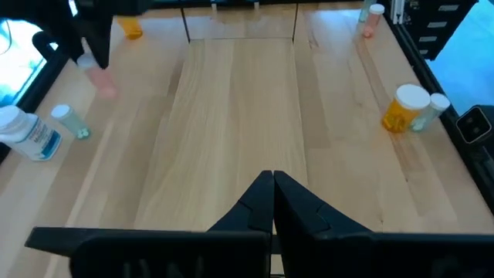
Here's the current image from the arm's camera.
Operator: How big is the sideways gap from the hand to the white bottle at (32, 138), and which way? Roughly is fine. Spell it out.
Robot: thirty-three centimetres to the left
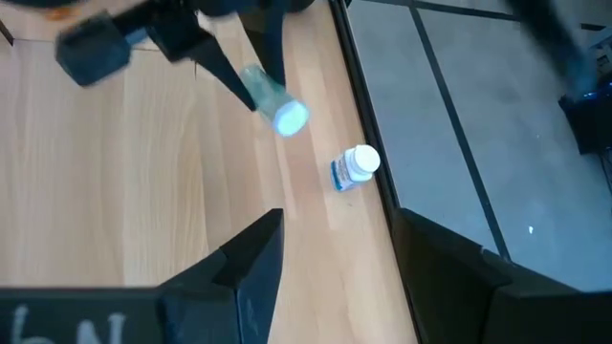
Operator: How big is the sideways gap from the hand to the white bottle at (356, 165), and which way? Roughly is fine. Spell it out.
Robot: six centimetres to the right
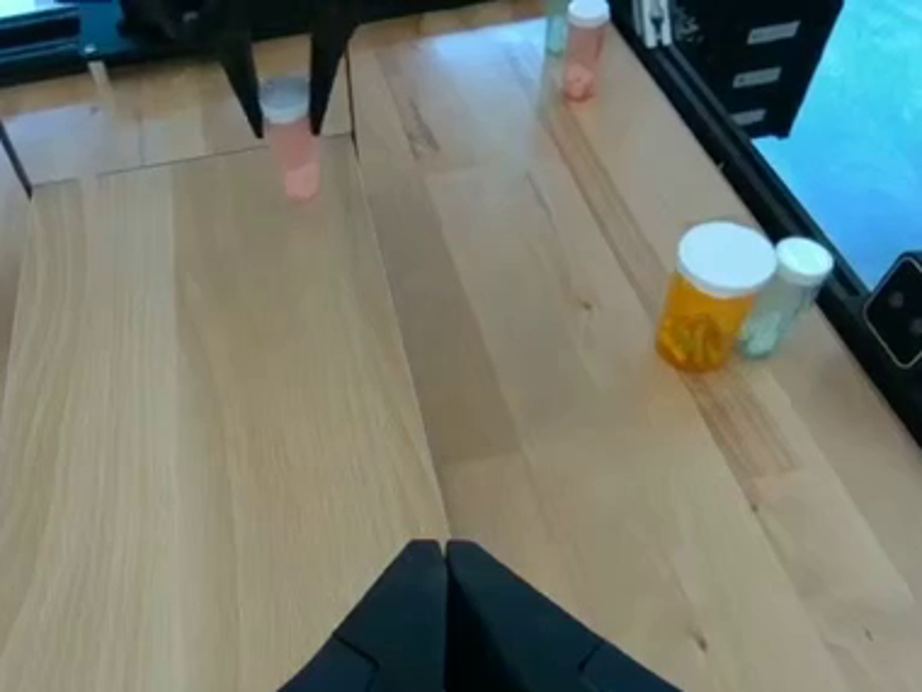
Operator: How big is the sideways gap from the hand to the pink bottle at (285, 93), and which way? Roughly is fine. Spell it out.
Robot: five centimetres to the left
